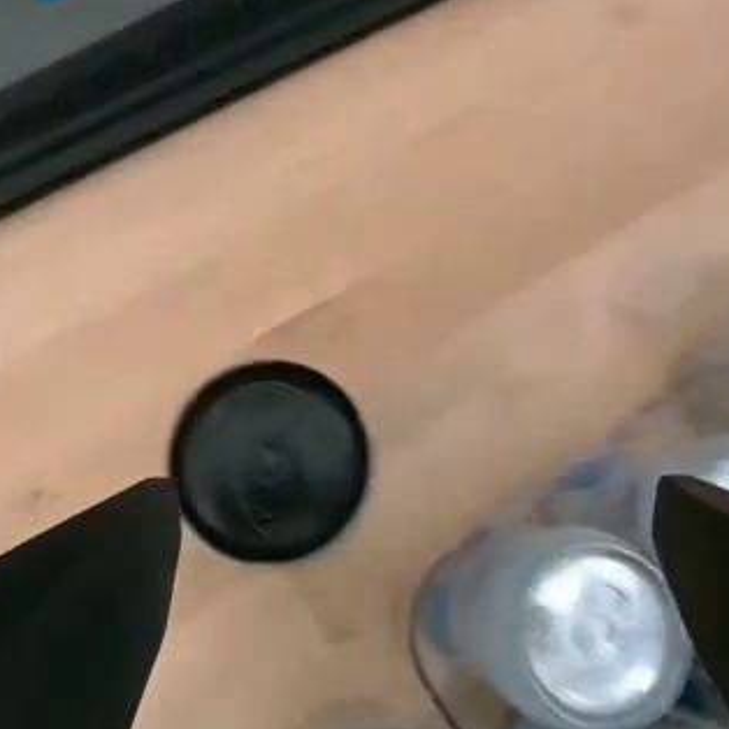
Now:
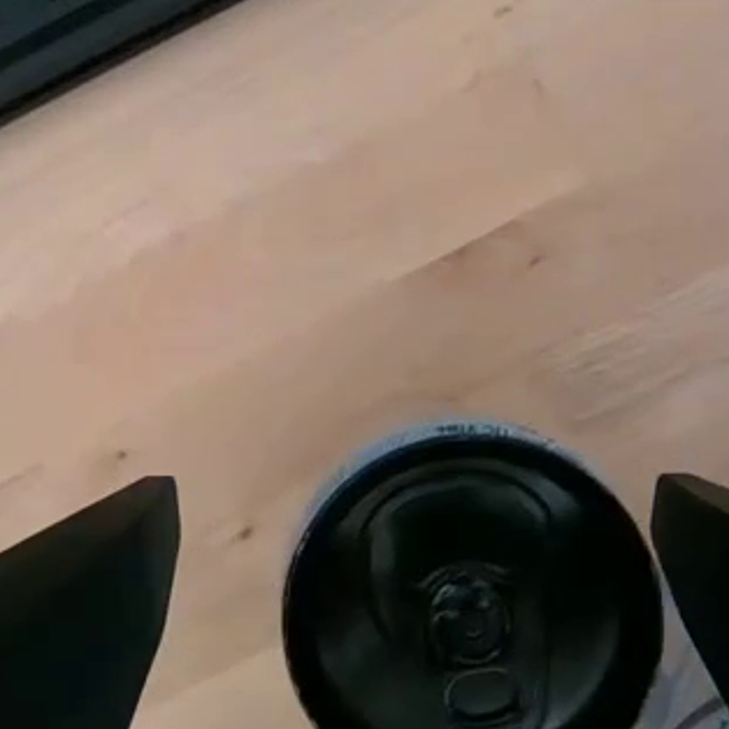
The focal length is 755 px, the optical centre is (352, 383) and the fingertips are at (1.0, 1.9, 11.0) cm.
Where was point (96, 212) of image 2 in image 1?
[7, 314]
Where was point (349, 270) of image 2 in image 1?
[203, 345]
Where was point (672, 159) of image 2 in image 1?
[427, 255]
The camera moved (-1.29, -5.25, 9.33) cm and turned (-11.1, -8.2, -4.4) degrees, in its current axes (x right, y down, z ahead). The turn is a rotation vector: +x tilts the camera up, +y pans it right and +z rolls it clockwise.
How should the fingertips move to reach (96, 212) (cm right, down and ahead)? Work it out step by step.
Same point in image 1: (7, 314)
Lens distortion: small
With the camera's turn undone = (7, 314) rotated by (11.1, 8.2, 4.4) degrees = (131, 147)
Shift in y = 147 - 212 = -65 px
Pixels from centre = 147 - 383 = -236 px
Depth = (focal length × move down - pixels from centre × move ahead) / shift = (755 × (-5.25) - (-236) × 9.33) / (-65) = (-3963.75 - (-2201.88)) / (-65) = -1761.87 / (-65) = 27.1 cm
Right of the camera = (x - centre x) × depth / focal length = (96 - 352) × 27.1 / 755 = -9.2 cm
Down from the camera = (y - centre y) × depth / focal length = (212 - 383) × 27.1 / 755 = -6.1 cm
Offset = (right, down, depth) - fingertips = (-9.2, -6.1, 27.1) - (1.0, 1.9, 11.0) = (-10.2, -8.0, 16.1) cm
If I closed now, would that point be between the fingertips? no
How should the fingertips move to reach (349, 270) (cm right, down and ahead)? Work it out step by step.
Same point in image 1: (203, 345)
Lens distortion: small
With the camera's turn undone = (203, 345) rotated by (11.1, 8.2, 4.4) degrees = (319, 189)
Shift in y = 189 - 270 = -81 px
Pixels from centre = 189 - 383 = -194 px
Depth = (focal length × move down - pixels from centre × move ahead) / shift = (755 × (-5.25) - (-194) × 9.33) / (-81) = (-3963.75 - (-1810.02)) / (-81) = -2153.73 / (-81) = 26.6 cm
Right of the camera = (x - centre x) × depth / focal length = (349 - 352) × 26.6 / 755 = -0.1 cm
Down from the camera = (y - centre y) × depth / focal length = (270 - 383) × 26.6 / 755 = -4.0 cm
Offset = (right, down, depth) - fingertips = (-0.1, -4.0, 26.6) - (1.0, 1.9, 11.0) = (-1.1, -5.9, 15.6) cm
If I closed now, would that point be between the fingertips? no
